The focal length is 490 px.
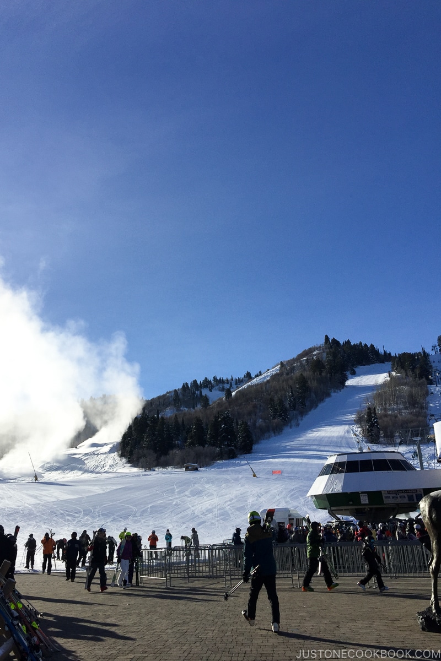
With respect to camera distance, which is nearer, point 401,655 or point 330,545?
point 401,655

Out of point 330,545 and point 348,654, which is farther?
point 330,545

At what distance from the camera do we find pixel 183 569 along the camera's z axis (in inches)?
712

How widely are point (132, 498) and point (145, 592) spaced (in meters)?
33.0

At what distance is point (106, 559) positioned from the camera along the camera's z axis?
14.0 m

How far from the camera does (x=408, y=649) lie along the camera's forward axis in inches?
217

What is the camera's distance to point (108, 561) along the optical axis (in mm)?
20719

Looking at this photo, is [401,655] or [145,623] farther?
[145,623]

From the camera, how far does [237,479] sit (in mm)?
52656

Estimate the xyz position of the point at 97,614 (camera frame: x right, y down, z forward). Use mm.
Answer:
(-2412, 5562, 9547)

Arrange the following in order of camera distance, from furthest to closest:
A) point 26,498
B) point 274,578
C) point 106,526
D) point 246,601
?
point 26,498 → point 106,526 → point 246,601 → point 274,578

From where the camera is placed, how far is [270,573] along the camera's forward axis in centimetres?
702

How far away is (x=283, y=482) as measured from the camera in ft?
155

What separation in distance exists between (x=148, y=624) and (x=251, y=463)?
195ft

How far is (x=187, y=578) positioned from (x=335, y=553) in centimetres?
536

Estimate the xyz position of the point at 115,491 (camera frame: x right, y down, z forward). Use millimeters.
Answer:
(-10684, 16349, 49625)

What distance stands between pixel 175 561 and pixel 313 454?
51498 millimetres

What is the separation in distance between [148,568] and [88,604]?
814 centimetres

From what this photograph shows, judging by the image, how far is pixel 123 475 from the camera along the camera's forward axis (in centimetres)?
7256

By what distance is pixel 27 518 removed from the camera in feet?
119

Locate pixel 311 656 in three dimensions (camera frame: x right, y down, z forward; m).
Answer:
(1.01, 3.62, 5.41)

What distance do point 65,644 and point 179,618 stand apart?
2.44 m

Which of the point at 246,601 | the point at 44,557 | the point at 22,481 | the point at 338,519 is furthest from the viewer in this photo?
the point at 22,481
